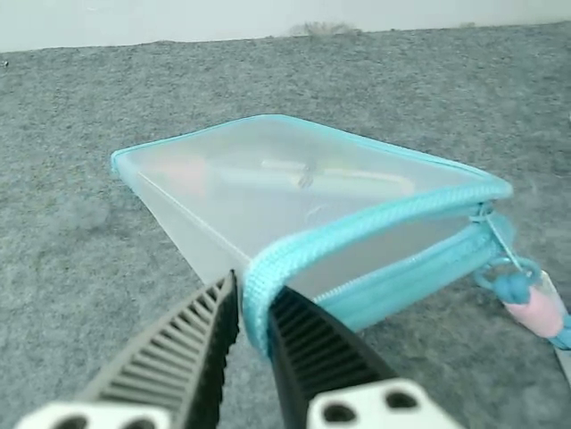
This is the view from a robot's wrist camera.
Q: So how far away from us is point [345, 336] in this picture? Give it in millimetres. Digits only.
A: 94
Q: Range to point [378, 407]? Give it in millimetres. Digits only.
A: 72
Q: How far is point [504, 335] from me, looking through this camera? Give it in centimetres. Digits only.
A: 19.9
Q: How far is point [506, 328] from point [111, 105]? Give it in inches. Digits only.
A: 12.6
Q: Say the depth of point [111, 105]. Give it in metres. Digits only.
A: 0.331
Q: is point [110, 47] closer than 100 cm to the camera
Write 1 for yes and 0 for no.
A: 1
